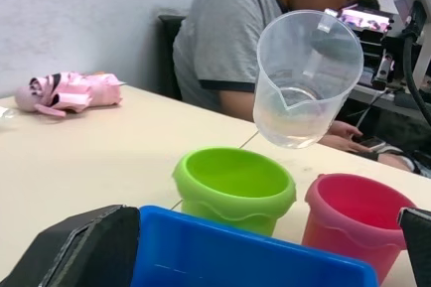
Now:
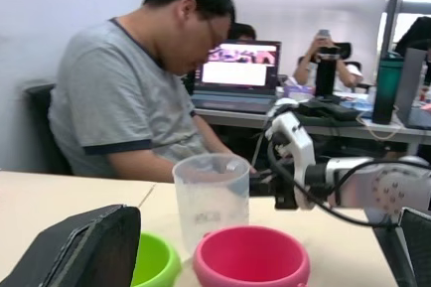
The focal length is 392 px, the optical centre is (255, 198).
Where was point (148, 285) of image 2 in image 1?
[265, 200]
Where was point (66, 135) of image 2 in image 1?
[184, 65]
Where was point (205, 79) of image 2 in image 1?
hidden
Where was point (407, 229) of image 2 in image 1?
on the gripper
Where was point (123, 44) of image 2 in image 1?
out of view
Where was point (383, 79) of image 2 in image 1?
out of view
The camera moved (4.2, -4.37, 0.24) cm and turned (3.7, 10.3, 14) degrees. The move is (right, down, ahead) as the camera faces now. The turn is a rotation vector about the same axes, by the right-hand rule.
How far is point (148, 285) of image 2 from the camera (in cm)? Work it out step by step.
Match in image 1: (265, 200)
Lens distortion: small
Corrected for the turn = (265, 200) rotated by (-3.7, -10.3, -14) degrees = (198, 231)
Shift in y = 231 - 285 = -54 px
Pixels from centre = 231 - 198 = 33 px
Depth = (focal length · move down - pixels from centre · move ahead) / shift = (392 · (-4.37) - 33 · 0.24) / (-54) = (-1713.04 - 7.92) / (-54) = -1720.96 / (-54) = 31.9 cm
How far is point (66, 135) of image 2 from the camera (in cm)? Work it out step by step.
Match in image 1: (184, 65)
Lens distortion: small
Corrected for the turn = (184, 65) rotated by (-3.7, -10.3, -14) degrees = (82, 116)
Shift in y = 116 - 135 = -19 px
Pixels from centre = 116 - 198 = -82 px
Depth = (focal length · move down - pixels from centre · move ahead) / shift = (392 · (-4.37) - (-82) · 0.24) / (-19) = (-1713.04 - (-19.68)) / (-19) = -1693.36 / (-19) = 89.1 cm
